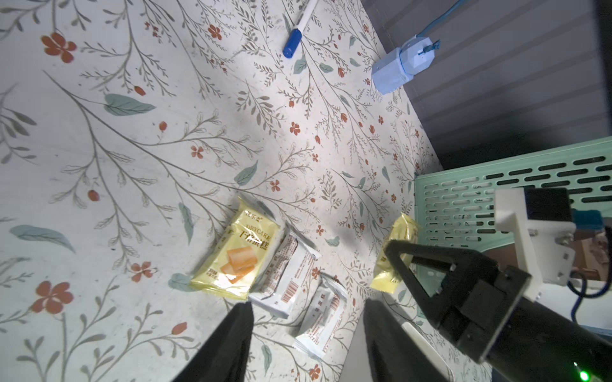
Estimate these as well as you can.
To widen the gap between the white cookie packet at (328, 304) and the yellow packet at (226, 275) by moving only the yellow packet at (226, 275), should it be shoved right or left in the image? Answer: left
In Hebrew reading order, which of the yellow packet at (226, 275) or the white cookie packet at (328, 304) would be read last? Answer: the yellow packet
